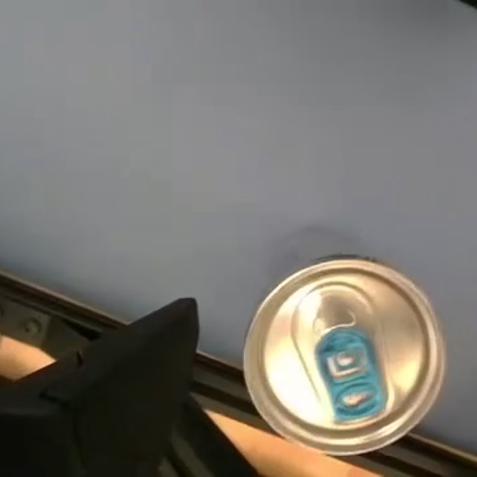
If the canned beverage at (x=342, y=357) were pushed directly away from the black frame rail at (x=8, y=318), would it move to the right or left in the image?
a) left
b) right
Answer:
b
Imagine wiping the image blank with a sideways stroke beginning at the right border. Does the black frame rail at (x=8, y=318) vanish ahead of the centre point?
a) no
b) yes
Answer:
a
